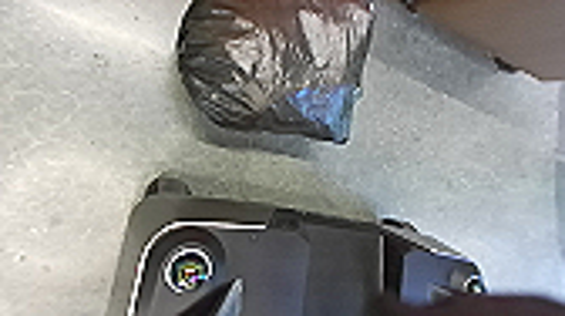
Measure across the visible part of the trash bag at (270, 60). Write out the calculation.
Actual size: about 31.4 cm
Edge pixels: (181, 48), (361, 73)
Size in the image = sqrt((361 - 181)^2 + (73 - 48)^2) = 182 px
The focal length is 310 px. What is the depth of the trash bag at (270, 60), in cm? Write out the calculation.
Distance from the camera = focal length * actual size / size in the image = 310 * 31.4 / 182 = 53.5 cm
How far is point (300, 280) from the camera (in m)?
0.446
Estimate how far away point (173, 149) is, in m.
0.634
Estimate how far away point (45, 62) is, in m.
0.554
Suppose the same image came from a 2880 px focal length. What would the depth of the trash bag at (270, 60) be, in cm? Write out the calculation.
Distance from the camera = focal length * actual size / size in the image = 2880 * 31.4 / 182 = 496.9 cm
